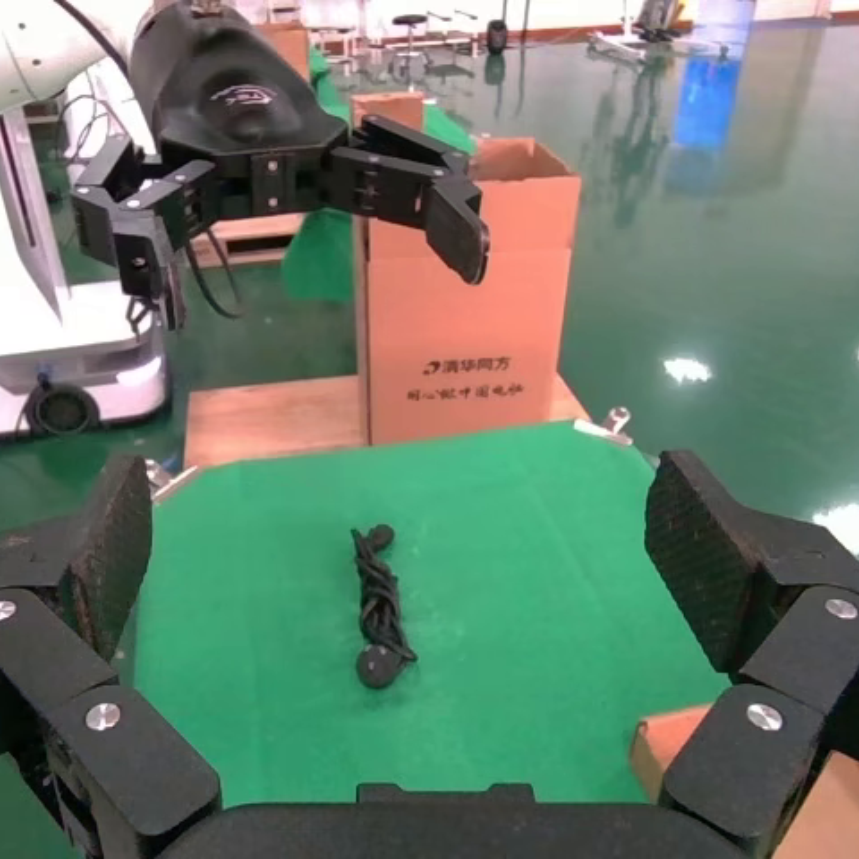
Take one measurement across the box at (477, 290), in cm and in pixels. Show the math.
Actual size ~ 39.5 cm
Opposite edges: (361, 294), (565, 287)
Size in pixels = sqrt((565 - 361)**2 + (294 - 287)**2) = 204 px
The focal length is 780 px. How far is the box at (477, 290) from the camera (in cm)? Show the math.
Distance from the camera = focal length * actual size / size in pixels = 780 * 39.5 / 204 = 151.0 cm
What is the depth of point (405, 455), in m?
0.967
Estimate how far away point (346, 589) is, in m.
0.785
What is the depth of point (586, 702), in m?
0.662
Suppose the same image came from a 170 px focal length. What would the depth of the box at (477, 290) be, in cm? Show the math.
Distance from the camera = focal length * actual size / size in pixels = 170 * 39.5 / 204 = 32.9 cm
